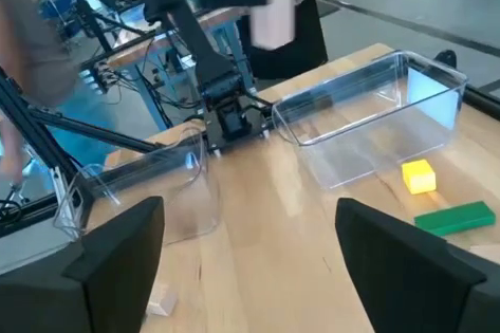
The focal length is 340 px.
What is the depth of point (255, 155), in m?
0.648
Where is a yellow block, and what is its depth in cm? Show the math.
Pixel: (418, 170)
Opposite edges: (416, 160), (422, 193)
Size in the image = sqrt((422 - 416)**2 + (193 - 160)**2) = 34 px
Real size ~ 4.3 cm
Depth = focal length * real size / size in the image = 340 * 4.3 / 34 = 43.0 cm
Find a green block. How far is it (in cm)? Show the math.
Pixel: (462, 218)
Opposite edges: (452, 207), (458, 232)
Size in the image = sqrt((458 - 452)**2 + (232 - 207)**2) = 26 px
Real size ~ 2.9 cm
Depth = focal length * real size / size in the image = 340 * 2.9 / 26 = 37.9 cm
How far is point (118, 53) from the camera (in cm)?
185.6
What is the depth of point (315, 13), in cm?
237.5
